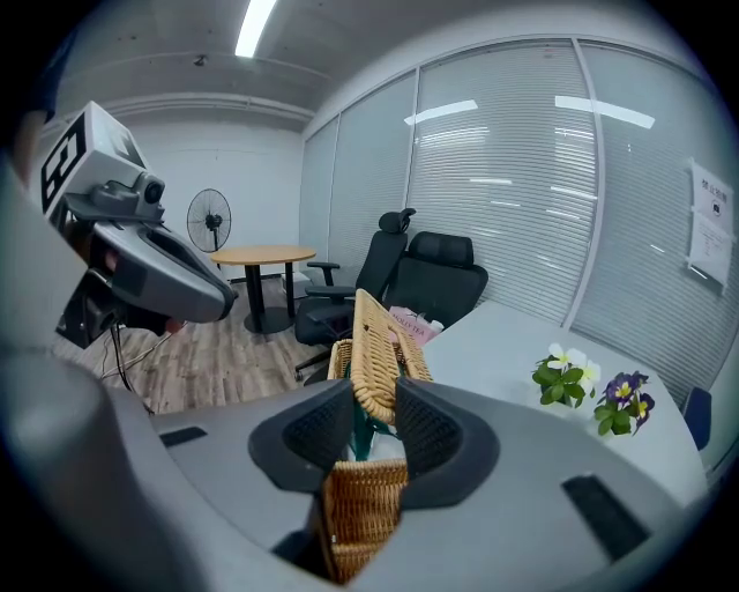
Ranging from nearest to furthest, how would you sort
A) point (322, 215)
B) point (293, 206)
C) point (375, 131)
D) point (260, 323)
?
point (375, 131) → point (260, 323) → point (322, 215) → point (293, 206)

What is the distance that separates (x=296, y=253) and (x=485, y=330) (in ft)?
4.846

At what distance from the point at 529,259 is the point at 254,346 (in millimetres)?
1959

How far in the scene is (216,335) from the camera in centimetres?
129.0

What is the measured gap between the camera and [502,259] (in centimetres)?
74.7

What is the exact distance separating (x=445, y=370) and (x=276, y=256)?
141.5 cm

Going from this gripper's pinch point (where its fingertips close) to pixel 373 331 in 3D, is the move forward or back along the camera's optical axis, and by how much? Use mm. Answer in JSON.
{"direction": "forward", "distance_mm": 44}

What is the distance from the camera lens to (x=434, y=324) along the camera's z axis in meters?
0.746

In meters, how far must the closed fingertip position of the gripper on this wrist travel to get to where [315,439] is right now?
0.047

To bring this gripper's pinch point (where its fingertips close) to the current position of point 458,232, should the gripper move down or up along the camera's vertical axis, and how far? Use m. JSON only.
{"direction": "up", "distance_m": 0.395}

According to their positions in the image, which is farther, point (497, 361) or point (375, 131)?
point (375, 131)

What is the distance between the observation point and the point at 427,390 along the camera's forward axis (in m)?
0.088

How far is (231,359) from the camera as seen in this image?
1.101m

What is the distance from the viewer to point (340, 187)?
165.3cm

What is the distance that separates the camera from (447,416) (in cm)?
6.2

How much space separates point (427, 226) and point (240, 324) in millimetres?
1921

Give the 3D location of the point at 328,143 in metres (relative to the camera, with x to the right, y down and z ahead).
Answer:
(-0.540, -1.828, 1.710)

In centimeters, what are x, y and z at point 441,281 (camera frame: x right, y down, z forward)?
(36.0, -6.4, 87.4)

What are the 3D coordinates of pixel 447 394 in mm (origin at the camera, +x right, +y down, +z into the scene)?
(39, 53, 80)

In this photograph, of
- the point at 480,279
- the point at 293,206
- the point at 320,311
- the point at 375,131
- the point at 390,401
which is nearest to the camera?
the point at 390,401

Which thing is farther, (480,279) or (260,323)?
(260,323)

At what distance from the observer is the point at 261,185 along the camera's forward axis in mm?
2146

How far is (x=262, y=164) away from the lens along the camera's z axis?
204.2 centimetres

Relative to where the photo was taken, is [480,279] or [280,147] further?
[280,147]

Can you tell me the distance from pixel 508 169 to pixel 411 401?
42.63 inches

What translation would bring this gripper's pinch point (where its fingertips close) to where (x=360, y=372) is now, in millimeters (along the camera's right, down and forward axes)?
(-1, 0, 5)

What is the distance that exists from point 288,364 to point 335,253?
123.0 centimetres
